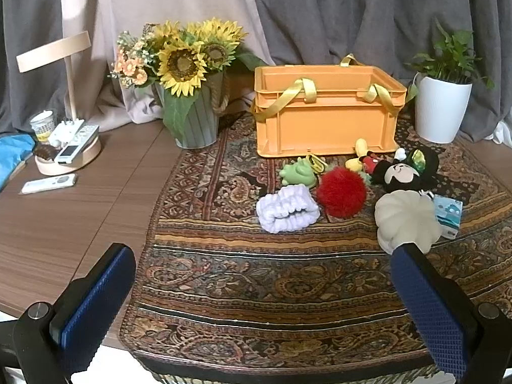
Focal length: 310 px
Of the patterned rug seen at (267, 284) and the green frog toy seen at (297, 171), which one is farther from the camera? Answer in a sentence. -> Measured from the camera, the farther of the green frog toy seen at (297, 171) and the patterned rug seen at (267, 284) is the green frog toy.
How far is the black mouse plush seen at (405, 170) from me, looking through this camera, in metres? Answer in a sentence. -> Seen from the camera, the black mouse plush seen at (405, 170) lies at a depth of 0.475 m.
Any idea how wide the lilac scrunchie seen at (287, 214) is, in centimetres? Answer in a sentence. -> The span of the lilac scrunchie seen at (287, 214) from edge to edge is 8.3 cm.
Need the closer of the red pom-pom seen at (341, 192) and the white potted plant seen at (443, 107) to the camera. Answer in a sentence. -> In this photo, of the red pom-pom seen at (341, 192) and the white potted plant seen at (443, 107), the one closer to the camera is the red pom-pom.
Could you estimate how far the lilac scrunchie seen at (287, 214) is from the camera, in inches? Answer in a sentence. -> The camera is separated from the lilac scrunchie seen at (287, 214) by 16.7 in.
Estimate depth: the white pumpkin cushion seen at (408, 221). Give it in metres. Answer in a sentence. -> The white pumpkin cushion seen at (408, 221) appears at a camera distance of 0.367 m.
